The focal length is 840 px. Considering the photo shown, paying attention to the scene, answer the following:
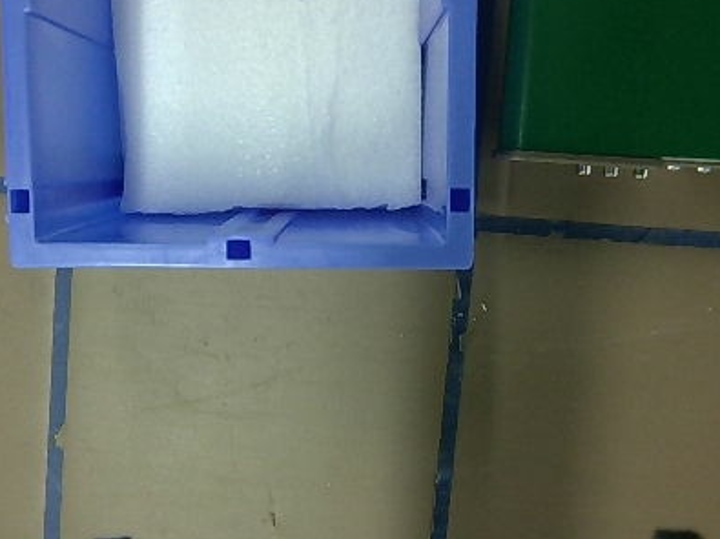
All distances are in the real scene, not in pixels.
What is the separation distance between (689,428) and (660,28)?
9.53 inches

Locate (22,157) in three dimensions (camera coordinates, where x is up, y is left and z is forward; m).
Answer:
(0.048, 0.145, 0.356)

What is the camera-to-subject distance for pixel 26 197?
35.9 cm

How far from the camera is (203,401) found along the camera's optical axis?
50.9cm

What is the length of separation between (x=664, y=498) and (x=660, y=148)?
0.226 metres

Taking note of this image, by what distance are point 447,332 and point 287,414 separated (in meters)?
0.109

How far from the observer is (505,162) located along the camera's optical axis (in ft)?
1.609

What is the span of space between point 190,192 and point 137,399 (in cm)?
13.8

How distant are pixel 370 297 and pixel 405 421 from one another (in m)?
0.079

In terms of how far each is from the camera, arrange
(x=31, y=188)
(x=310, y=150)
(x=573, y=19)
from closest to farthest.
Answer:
(x=31, y=188), (x=573, y=19), (x=310, y=150)

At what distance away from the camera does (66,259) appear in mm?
360

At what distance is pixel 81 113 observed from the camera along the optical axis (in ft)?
1.348

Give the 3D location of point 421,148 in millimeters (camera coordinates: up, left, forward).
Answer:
(67, -34, 463)

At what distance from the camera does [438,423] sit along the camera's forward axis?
514 mm

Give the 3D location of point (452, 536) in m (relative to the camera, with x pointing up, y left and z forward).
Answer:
(-0.164, -0.057, 0.524)

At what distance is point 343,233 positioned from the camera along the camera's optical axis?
39.2 cm

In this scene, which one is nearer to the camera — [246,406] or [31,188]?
[31,188]

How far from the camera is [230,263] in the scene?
361 millimetres

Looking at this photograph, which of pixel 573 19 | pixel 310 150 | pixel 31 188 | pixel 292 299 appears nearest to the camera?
pixel 31 188

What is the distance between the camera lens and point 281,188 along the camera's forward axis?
0.461 m

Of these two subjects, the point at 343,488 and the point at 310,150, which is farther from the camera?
the point at 343,488

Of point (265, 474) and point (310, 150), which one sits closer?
point (310, 150)

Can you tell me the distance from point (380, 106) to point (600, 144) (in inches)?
4.58
